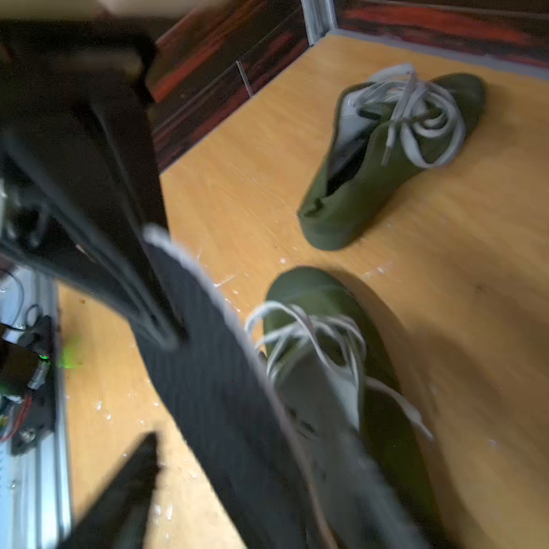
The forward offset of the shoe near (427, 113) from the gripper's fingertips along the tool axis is 26.6 cm.
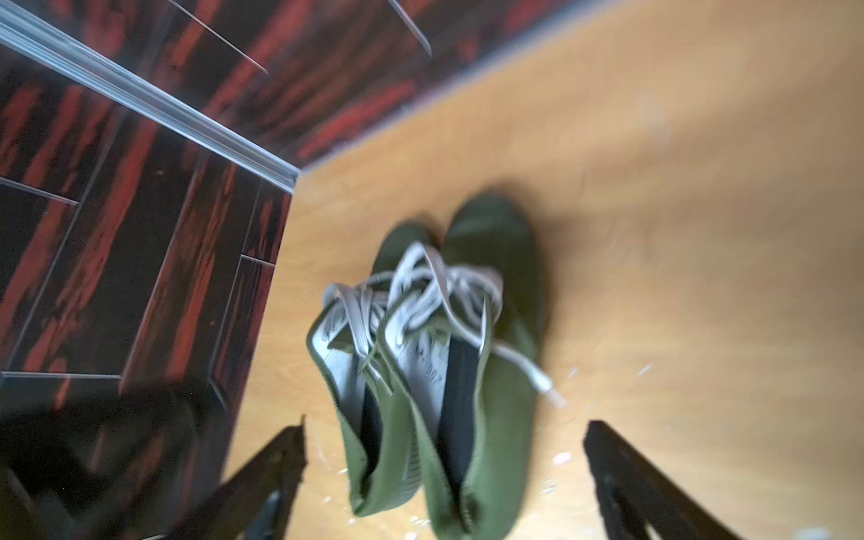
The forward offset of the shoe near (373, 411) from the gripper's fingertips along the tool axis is 12.5 cm.
